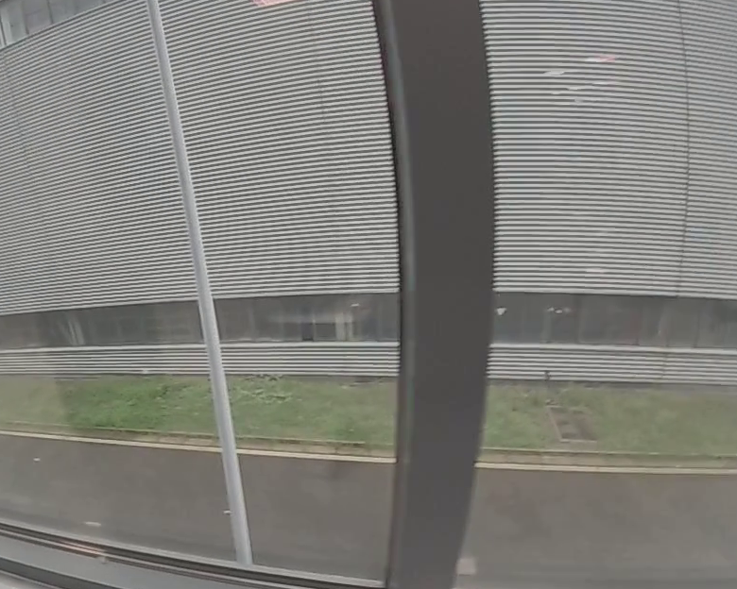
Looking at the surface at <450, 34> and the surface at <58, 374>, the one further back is the surface at <58, 374>.
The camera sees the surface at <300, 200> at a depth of 0.55 m.
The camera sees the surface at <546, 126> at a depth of 0.54 m.
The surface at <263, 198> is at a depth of 0.55 m.
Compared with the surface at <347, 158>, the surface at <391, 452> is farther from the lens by 0.10 m.
